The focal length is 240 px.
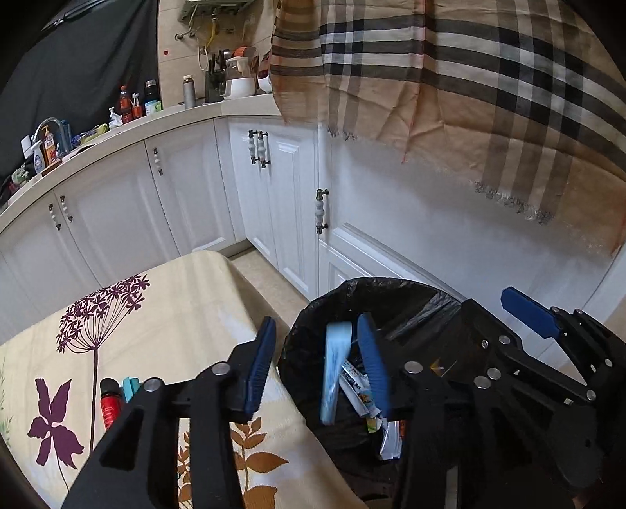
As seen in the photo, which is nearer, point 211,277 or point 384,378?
point 384,378

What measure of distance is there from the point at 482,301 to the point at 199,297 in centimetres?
40.9

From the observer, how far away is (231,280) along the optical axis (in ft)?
0.781

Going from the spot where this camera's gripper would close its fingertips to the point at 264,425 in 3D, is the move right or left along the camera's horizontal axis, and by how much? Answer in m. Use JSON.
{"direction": "left", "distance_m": 0.034}

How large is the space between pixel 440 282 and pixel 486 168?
234 mm

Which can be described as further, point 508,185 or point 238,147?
point 238,147

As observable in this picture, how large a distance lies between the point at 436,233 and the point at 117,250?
44.31 inches

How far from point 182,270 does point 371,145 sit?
1.184 feet

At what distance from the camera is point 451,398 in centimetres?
6.1

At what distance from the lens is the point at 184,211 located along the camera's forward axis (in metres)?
0.915

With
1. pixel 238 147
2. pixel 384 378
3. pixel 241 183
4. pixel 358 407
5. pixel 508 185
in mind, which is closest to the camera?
pixel 384 378

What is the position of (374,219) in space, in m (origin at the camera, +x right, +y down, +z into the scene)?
(0.115, -0.086, 0.461)

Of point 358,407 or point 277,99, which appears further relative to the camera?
point 277,99

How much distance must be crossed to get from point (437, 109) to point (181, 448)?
0.407m

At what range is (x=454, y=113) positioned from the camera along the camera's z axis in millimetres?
202

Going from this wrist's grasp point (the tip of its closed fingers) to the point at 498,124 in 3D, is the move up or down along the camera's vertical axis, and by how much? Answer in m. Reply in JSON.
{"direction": "up", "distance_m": 0.181}

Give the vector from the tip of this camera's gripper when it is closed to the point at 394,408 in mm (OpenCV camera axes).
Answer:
(25, 11, -68)

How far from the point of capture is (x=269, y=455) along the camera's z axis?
11.5 centimetres

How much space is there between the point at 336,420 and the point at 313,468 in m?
0.171

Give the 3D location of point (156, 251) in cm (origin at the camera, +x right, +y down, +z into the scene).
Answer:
(-72.2, -4.9, 91.3)

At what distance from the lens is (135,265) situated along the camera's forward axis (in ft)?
2.828

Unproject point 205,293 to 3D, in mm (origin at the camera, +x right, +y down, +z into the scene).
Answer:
(-111, 30, 223)

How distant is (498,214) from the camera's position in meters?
0.255

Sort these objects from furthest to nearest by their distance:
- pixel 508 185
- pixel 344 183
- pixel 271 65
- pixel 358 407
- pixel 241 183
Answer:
pixel 241 183 > pixel 344 183 > pixel 271 65 > pixel 358 407 > pixel 508 185

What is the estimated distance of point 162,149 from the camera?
0.708 metres

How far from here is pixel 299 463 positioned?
11.1cm

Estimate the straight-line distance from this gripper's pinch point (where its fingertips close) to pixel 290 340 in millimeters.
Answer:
151
